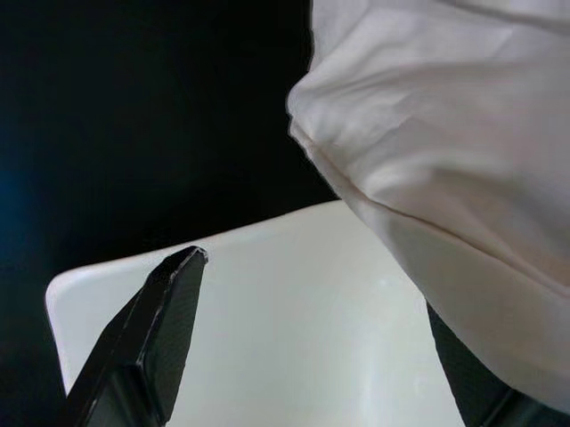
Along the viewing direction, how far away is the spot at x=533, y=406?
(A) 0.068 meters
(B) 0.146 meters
A
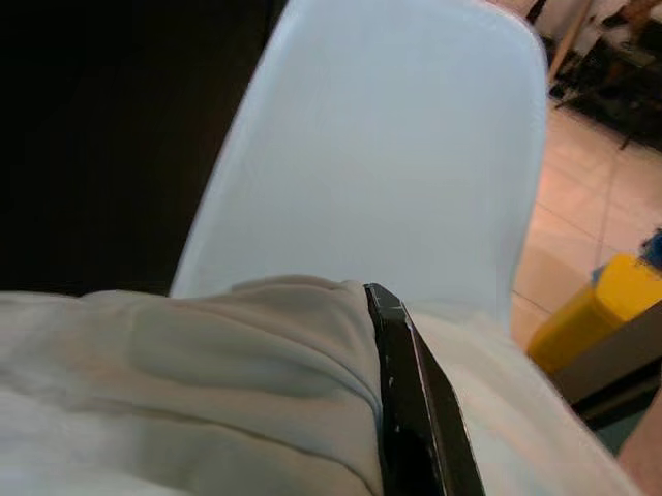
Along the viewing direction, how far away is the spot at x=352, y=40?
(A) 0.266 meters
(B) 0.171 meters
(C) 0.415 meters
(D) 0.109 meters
C
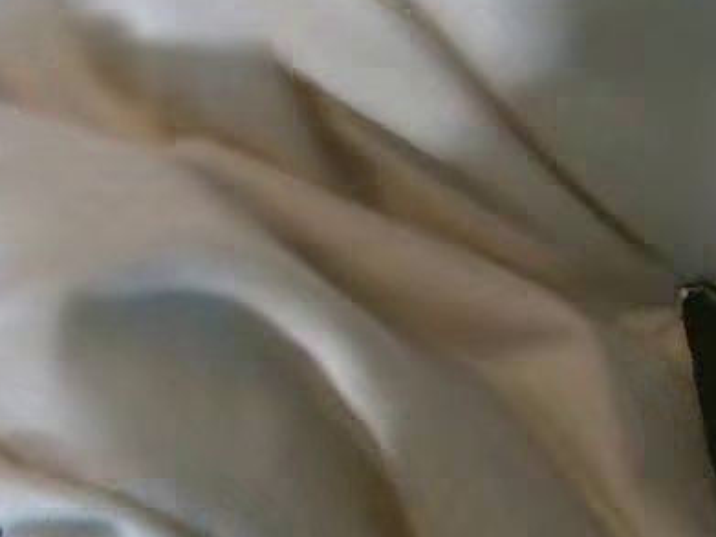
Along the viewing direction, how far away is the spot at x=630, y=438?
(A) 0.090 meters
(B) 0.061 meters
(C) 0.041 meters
A
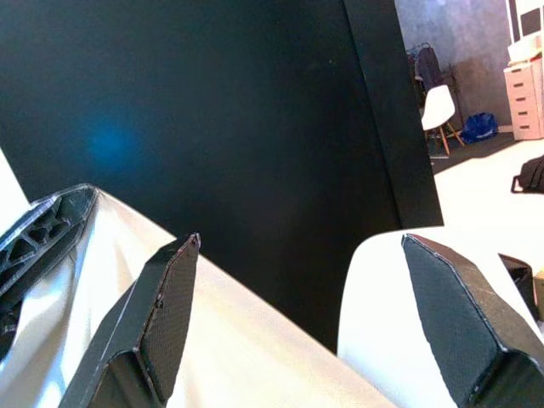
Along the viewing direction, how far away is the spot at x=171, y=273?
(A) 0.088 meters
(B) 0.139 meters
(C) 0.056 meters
A
